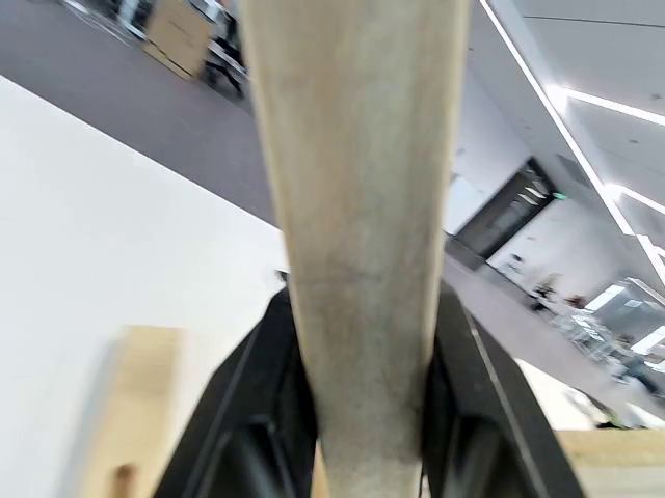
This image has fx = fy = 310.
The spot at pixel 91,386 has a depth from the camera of 20.9cm.
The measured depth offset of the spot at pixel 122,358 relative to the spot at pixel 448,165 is 17.3cm.
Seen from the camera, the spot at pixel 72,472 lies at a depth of 17.1cm.
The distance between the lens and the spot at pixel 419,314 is 5.5cm.
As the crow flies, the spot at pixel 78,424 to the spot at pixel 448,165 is 25.2cm.
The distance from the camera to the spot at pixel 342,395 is 6.2cm.
